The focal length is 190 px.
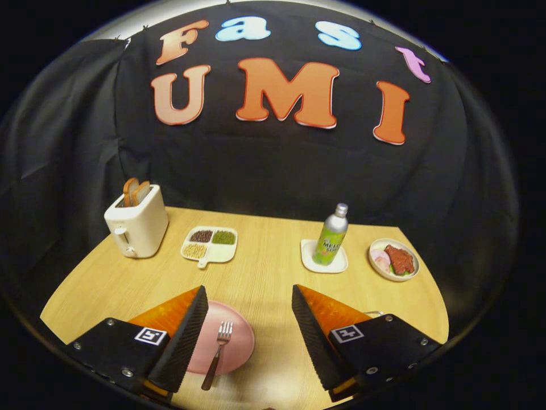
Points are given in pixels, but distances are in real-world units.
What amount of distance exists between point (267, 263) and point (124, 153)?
90.3cm

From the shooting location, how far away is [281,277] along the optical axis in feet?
1.470

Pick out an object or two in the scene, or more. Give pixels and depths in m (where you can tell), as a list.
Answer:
- cream toaster (137, 225): 0.373 m
- small bowl (375, 265): 0.476 m
- wooden table (268, 268): 0.474 m
- white coaster (338, 266): 0.488 m
- pink plate (236, 341): 0.253 m
- fork (218, 353)

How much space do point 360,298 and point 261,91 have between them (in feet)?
2.575

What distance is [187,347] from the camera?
0.066m

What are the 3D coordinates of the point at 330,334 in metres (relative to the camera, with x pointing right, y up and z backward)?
(0.032, -0.073, -0.068)

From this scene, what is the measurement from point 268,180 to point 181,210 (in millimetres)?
390

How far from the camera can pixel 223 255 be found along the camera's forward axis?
19.12 inches

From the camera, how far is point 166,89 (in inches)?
20.93

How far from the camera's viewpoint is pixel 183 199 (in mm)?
855

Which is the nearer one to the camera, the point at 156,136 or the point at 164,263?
the point at 164,263

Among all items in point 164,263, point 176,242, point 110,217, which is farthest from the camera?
point 176,242

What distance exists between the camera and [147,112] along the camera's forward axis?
0.591 m

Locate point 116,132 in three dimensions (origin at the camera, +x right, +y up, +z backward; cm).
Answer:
(-75.6, 43.3, -61.0)

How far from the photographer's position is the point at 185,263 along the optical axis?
44.8cm

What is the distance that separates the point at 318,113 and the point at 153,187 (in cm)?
63.1

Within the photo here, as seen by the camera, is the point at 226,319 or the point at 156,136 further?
the point at 156,136

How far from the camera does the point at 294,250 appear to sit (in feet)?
1.819
